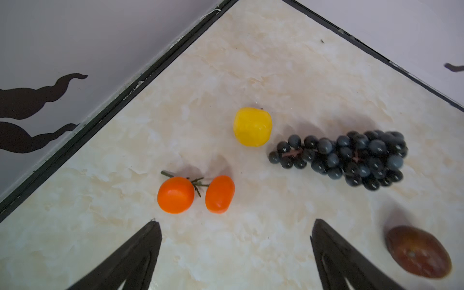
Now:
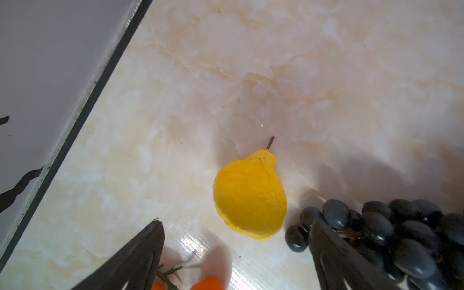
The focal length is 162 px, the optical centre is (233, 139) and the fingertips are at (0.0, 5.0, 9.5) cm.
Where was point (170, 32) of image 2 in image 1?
[208, 52]
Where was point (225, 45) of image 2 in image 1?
[238, 63]
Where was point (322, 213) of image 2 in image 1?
[287, 142]
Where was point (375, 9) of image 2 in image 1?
[307, 61]
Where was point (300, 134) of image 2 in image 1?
[276, 109]
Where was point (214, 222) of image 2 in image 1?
[227, 152]
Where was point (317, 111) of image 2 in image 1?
[284, 99]
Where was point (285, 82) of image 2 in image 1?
[268, 84]
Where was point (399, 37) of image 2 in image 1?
[318, 74]
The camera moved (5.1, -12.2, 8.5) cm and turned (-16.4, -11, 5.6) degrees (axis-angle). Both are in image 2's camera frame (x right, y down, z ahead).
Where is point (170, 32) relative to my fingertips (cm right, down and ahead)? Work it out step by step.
In image 1: (208, 52)
Lens distortion: small
Without the rotation = (208, 52) rotated by (16.4, 11, -5.6) degrees = (225, -16)
Shift in x = 225 - 170 = 55 px
Pixels from centre = 225 - 233 = -8 px
Depth = (focal length * move right - pixels from centre * move ahead) / shift = (162 * 5.1 - (-8) * 8.5) / 55 = (826.2 - (-68)) / 55 = 894.2 / 55 = 16.3 cm
Right of the camera ≈ -6.4 cm
Down from the camera ≈ -10.1 cm
Offset = (right, down, depth) - fingertips = (-6.4, -10.1, 16.3) - (0.0, 5.0, 9.5) = (-6.4, -15.1, 6.8) cm
If I closed now, would that point be between the fingertips? no
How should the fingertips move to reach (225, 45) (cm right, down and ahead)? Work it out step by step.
In image 1: (238, 63)
Lens distortion: small, but non-square pixels can throw off triangulation
Depth ≈ 15.0 cm
Right of the camera ≈ -0.8 cm
Down from the camera ≈ -8.1 cm
Offset = (right, down, depth) - fingertips = (-0.8, -8.1, 15.0) - (0.0, 5.0, 9.5) = (-0.8, -13.1, 5.5) cm
If I closed now, would that point be between the fingertips? no
